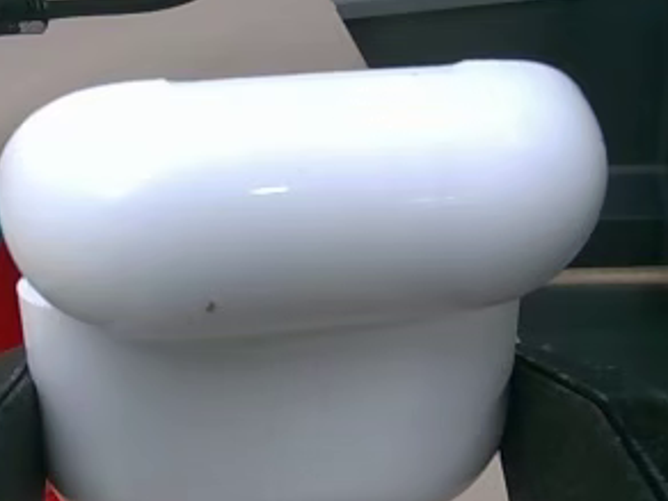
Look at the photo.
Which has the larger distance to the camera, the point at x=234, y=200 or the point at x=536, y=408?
point at x=536, y=408
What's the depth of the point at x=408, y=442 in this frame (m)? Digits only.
0.089
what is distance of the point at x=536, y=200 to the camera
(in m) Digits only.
0.074
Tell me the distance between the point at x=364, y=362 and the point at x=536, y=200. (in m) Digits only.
0.023
